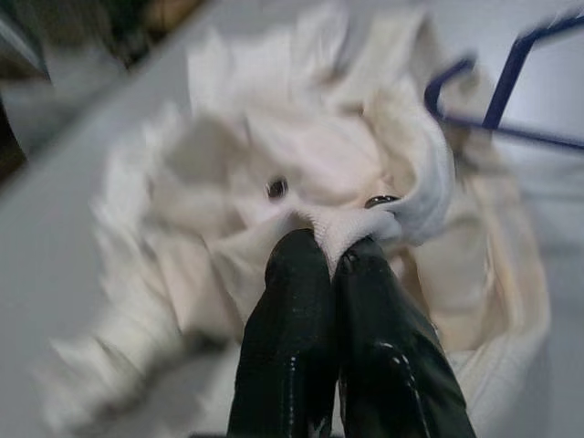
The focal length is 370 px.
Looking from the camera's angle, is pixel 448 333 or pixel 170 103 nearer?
pixel 448 333

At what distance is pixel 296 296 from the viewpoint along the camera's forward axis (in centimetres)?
6.5

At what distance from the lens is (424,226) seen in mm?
100

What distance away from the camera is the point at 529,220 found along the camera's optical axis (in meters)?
0.19

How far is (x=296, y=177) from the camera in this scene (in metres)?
0.12

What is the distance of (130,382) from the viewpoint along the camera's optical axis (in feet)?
0.68

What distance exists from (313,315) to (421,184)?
2.02 inches

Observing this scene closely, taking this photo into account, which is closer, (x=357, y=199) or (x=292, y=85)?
(x=357, y=199)

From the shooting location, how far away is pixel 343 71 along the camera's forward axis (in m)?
0.35

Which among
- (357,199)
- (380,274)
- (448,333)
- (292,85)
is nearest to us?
(380,274)

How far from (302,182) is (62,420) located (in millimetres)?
214

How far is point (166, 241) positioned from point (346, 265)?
17.9cm

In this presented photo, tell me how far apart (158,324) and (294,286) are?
181mm

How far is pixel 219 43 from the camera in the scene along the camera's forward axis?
18.78 inches

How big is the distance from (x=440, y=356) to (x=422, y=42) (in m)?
0.22

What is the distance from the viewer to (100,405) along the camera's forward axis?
0.21 meters

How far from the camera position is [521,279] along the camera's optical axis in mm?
169

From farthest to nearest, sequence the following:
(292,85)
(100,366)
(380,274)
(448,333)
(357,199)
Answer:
1. (292,85)
2. (100,366)
3. (448,333)
4. (357,199)
5. (380,274)

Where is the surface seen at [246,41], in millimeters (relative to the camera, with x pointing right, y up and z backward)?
(-63, 232, -475)

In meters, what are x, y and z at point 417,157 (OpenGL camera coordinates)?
(0.034, 0.018, -0.103)

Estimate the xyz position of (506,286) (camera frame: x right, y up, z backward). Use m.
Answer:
(0.095, -0.030, -0.166)

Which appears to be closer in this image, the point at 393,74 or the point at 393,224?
the point at 393,224

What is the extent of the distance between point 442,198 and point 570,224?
12.6cm
